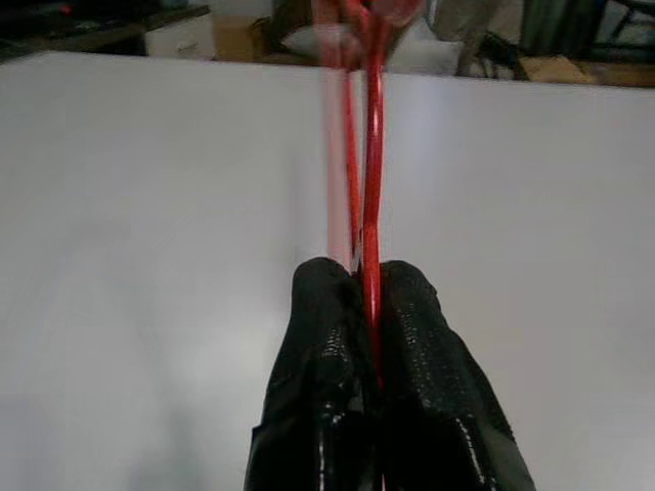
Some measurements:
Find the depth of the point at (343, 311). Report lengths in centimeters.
7.2 centimeters.
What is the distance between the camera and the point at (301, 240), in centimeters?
26.5 centimeters.
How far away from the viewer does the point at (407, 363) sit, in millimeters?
63 millimeters.
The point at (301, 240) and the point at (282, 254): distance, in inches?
0.7 inches.
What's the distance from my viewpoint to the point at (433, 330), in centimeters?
6.6 centimeters.
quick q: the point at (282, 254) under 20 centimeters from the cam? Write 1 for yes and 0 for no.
0
